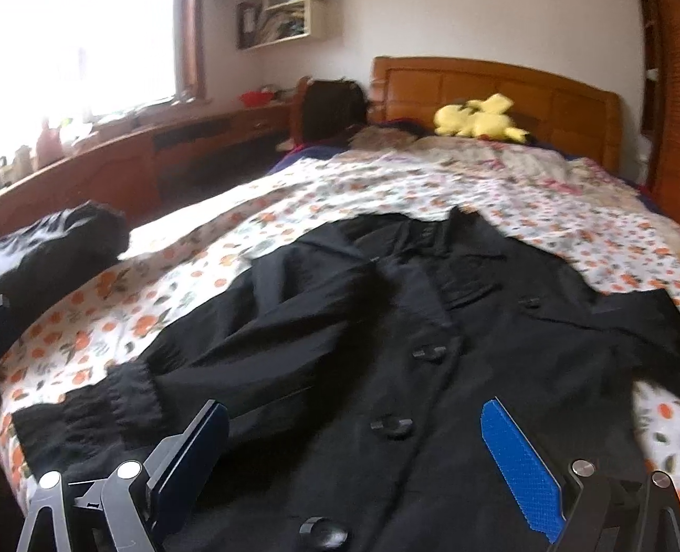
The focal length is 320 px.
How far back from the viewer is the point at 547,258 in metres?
0.41

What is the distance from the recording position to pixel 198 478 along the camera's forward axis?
79 mm

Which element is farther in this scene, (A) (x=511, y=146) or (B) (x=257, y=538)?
(A) (x=511, y=146)

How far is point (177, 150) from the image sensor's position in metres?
1.23

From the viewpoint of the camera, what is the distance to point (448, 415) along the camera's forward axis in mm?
215

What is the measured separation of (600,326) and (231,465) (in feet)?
1.27

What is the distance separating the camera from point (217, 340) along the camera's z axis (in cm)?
30.0

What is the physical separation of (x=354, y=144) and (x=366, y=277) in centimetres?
123.8

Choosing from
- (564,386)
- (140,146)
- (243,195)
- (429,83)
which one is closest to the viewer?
(564,386)

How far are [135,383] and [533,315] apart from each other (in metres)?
0.40

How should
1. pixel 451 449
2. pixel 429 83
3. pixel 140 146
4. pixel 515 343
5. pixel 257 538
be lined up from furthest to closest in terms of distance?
pixel 429 83 → pixel 140 146 → pixel 515 343 → pixel 451 449 → pixel 257 538

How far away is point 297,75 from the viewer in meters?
1.97

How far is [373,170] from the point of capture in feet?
3.27

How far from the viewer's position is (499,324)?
1.043 feet

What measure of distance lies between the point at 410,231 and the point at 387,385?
12.18 inches

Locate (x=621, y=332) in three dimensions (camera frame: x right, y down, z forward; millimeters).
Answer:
(309, 52, 251)

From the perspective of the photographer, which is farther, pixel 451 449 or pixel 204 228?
pixel 204 228

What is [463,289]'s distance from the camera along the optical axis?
376 millimetres

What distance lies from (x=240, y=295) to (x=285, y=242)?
0.19m

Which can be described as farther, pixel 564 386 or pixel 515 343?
pixel 515 343

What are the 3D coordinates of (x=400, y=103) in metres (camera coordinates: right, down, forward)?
(0.341, -1.026, 1.690)

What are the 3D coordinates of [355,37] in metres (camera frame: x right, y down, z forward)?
(0.074, -1.563, 1.681)

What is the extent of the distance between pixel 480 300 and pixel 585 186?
1.12m
